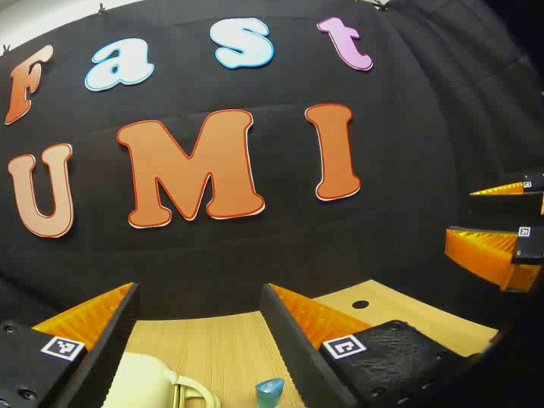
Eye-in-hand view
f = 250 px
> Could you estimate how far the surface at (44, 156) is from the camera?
I'd say 47.8 cm.
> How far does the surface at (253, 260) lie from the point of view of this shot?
Looks like 71.3 cm.
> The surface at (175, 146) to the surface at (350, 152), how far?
The distance is about 54.5 cm.
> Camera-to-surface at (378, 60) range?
Roughly 78.8 cm.
